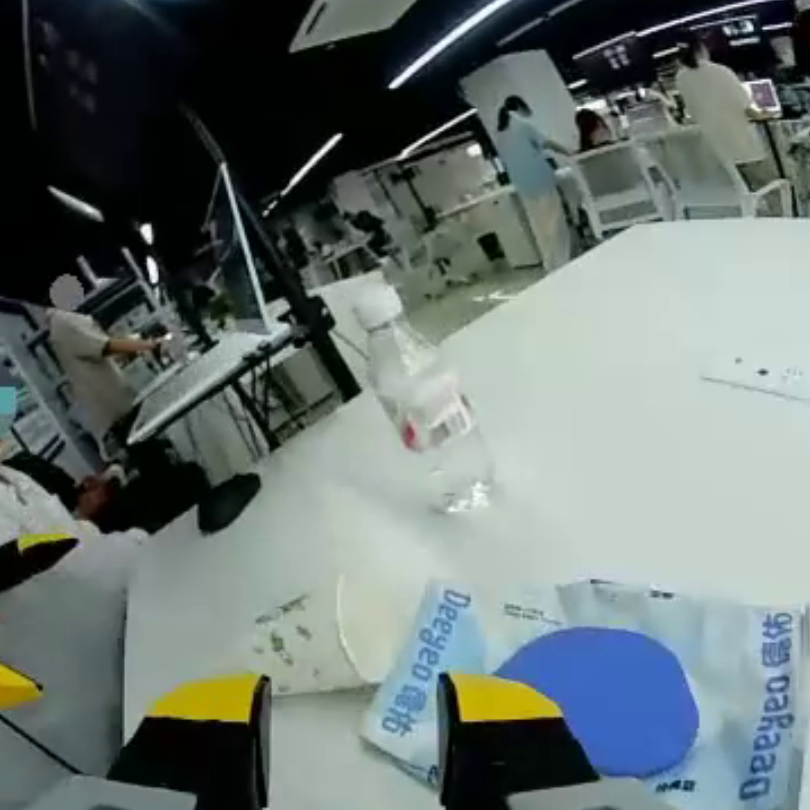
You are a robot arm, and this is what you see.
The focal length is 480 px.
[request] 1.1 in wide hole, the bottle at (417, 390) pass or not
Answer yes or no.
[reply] No
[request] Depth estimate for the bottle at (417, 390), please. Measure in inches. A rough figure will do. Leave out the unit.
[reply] 12
